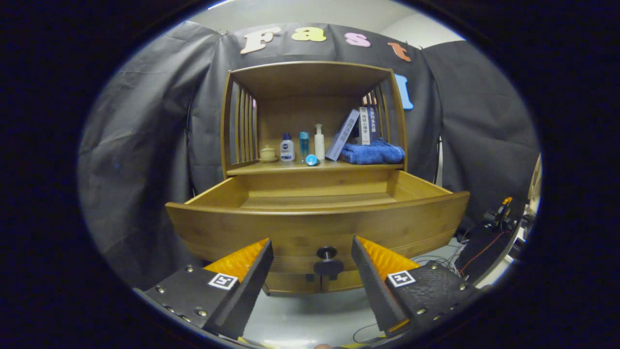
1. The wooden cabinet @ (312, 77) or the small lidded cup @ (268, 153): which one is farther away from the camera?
small lidded cup
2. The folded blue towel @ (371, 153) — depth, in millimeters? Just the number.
424
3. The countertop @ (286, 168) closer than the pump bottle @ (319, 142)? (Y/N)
Y
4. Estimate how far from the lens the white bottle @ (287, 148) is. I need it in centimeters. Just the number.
65.3
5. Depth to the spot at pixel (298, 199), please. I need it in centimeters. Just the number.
50.8
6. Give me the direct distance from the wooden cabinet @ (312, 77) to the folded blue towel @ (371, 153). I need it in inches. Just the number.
15.5
